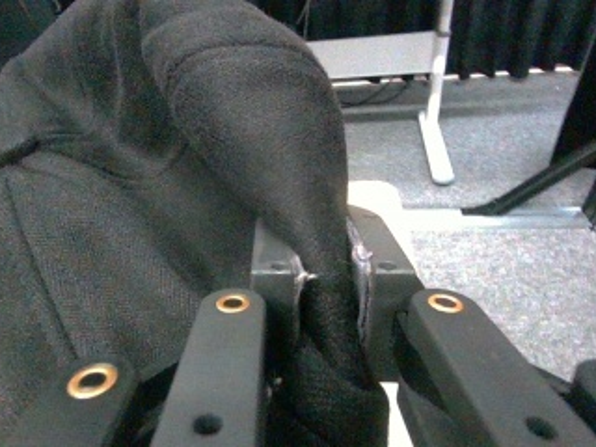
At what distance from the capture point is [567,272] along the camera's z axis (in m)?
1.104

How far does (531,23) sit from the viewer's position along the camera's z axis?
1830 mm

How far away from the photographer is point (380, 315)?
8.2 cm

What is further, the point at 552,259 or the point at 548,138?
the point at 548,138

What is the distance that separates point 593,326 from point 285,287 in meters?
1.156

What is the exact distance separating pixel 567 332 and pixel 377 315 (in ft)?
3.634

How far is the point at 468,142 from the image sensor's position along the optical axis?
5.343 feet

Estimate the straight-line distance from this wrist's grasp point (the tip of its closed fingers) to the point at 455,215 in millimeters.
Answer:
1289

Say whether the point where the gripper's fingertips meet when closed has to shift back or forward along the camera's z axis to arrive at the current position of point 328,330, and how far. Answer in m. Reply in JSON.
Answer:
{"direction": "back", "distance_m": 0.028}

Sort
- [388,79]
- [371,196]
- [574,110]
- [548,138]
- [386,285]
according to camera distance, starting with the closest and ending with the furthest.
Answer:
[386,285] → [371,196] → [574,110] → [548,138] → [388,79]

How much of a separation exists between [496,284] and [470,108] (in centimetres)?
101.6

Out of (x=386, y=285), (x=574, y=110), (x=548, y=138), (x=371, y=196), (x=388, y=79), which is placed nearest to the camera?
(x=386, y=285)

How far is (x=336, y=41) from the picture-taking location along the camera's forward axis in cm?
153.6

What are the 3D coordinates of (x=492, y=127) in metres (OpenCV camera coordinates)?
(0.792, -0.392, 1.693)

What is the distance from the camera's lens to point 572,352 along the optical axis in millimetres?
936

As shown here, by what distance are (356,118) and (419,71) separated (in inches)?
13.99

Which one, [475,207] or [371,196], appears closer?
[371,196]

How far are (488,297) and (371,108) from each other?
43.90 inches

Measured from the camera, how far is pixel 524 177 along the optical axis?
1432 mm

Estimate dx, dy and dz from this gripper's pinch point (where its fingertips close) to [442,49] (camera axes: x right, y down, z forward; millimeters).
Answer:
(517, -636, 1375)

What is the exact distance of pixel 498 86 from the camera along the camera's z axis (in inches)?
77.33

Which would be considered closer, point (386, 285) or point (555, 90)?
point (386, 285)

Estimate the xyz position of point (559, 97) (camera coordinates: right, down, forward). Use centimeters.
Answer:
(115.0, -55.5, 184.1)

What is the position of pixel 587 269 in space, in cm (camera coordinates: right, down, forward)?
(76.4, 12.1, 110.9)

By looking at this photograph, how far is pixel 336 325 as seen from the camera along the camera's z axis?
85 millimetres

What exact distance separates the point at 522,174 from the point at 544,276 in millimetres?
482
